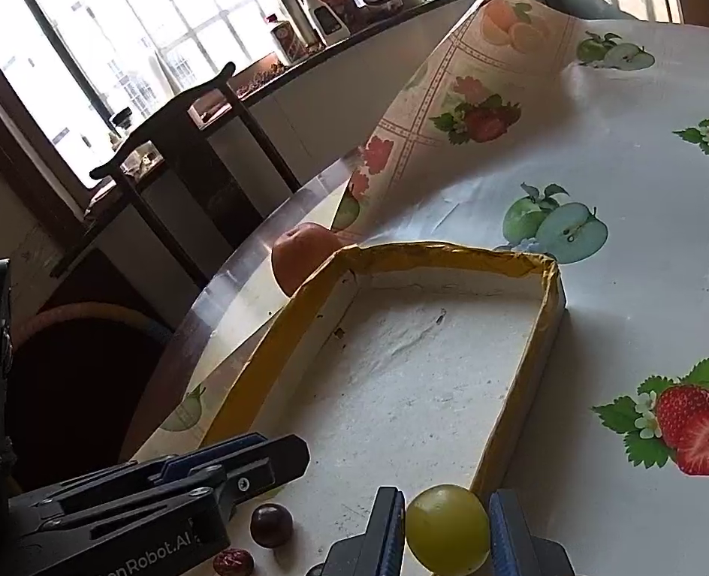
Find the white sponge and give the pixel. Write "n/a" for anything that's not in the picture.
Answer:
n/a
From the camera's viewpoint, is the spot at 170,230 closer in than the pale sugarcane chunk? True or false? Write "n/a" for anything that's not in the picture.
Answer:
n/a
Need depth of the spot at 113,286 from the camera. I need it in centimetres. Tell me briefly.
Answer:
Roughly 120.3 cm.
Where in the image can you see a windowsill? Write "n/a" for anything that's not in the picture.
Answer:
372,29
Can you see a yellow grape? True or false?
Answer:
True.
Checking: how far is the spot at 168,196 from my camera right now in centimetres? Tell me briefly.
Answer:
117.3 cm, roughly.
